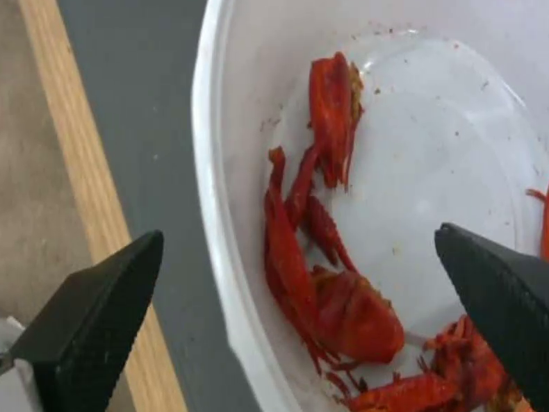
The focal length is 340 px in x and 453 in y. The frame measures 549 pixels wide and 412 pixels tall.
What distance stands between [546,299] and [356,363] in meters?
0.102

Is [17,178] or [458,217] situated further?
[17,178]

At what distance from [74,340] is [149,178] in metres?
0.121

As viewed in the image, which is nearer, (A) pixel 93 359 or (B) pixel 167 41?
(A) pixel 93 359

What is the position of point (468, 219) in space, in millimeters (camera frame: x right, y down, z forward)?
(116, 6, 201)

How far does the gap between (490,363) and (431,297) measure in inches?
1.44

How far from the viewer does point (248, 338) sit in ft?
0.286

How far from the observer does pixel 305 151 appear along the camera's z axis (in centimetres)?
19.8

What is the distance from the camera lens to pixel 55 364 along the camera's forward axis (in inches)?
2.63

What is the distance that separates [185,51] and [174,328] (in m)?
0.122

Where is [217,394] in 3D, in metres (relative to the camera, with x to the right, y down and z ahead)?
(-0.028, 0.071, 0.168)

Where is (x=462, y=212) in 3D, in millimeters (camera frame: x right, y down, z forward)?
(113, 3, 202)

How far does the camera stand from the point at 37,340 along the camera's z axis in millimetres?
72

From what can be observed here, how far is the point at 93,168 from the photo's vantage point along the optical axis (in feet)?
0.605

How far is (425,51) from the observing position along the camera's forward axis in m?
0.212

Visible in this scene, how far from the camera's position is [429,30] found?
0.680 ft

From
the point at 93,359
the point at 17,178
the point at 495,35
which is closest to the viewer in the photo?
the point at 93,359

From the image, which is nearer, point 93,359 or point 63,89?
point 93,359

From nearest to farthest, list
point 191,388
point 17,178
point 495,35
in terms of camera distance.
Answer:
point 191,388 < point 495,35 < point 17,178

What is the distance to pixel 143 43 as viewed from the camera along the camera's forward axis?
0.203m

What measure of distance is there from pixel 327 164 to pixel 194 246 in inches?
3.09

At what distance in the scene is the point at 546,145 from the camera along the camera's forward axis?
7.88 inches

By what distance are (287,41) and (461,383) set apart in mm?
152
